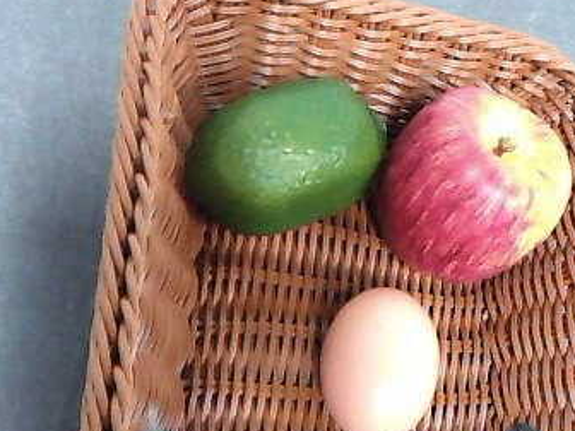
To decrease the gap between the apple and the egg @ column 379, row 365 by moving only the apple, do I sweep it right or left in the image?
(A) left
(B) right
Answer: A
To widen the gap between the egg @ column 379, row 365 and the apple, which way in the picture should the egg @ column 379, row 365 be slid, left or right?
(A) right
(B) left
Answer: B
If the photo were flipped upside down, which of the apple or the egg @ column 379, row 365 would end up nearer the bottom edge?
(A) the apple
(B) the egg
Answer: A
